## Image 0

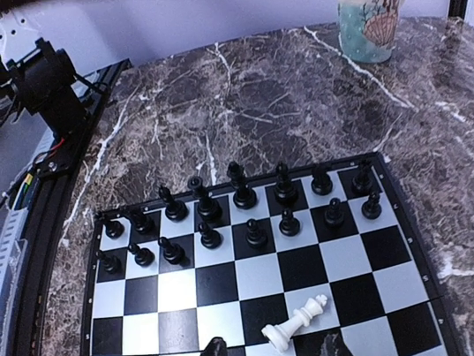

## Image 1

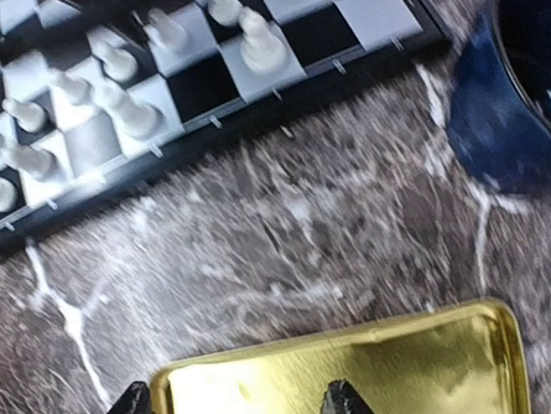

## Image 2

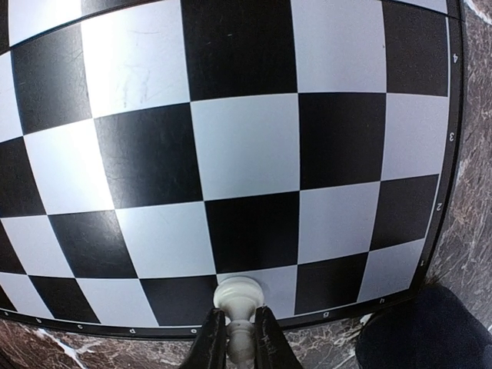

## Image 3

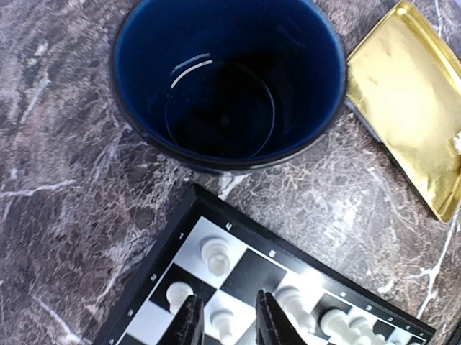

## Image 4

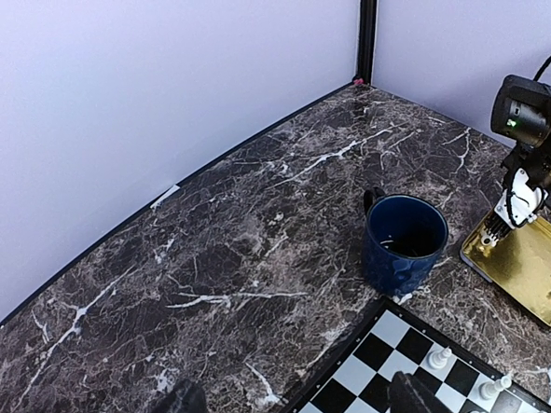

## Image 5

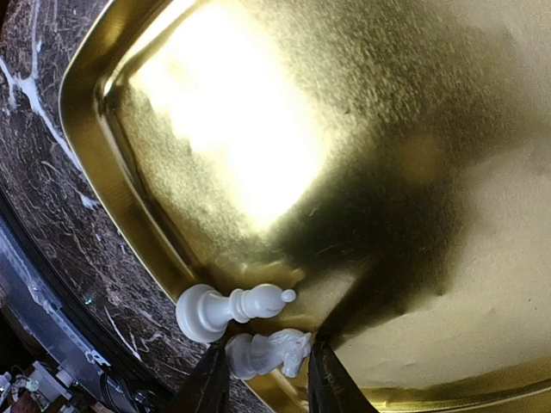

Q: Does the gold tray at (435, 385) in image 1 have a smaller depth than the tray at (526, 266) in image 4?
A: yep
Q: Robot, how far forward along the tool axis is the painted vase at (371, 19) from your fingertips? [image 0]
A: about 0.332 m
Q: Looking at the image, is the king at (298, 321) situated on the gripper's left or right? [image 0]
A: right
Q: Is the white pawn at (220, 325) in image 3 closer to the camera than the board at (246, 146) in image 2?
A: nope
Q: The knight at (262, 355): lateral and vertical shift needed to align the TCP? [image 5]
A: 0.002 m left, 0.004 m up
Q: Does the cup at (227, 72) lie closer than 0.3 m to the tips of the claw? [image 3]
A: yep
